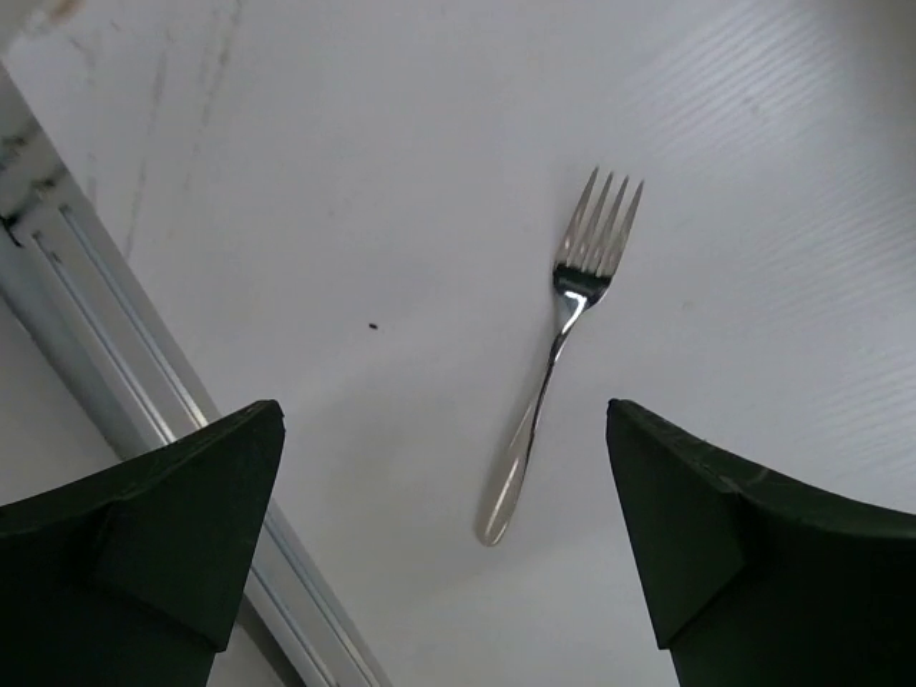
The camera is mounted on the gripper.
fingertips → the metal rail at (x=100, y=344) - 0.299 m.
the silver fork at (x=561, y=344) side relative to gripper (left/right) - Right.
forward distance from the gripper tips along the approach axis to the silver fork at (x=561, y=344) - 0.084 m.
